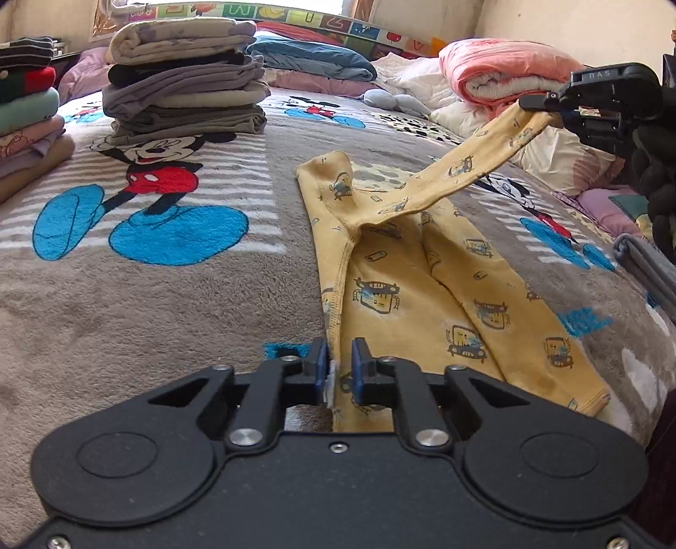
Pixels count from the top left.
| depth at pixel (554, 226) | 47.1 cm |
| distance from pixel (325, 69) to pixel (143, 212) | 118.8 cm |
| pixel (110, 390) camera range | 11.6 cm |
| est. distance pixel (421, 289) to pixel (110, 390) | 20.8 cm |
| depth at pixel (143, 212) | 23.1 cm |
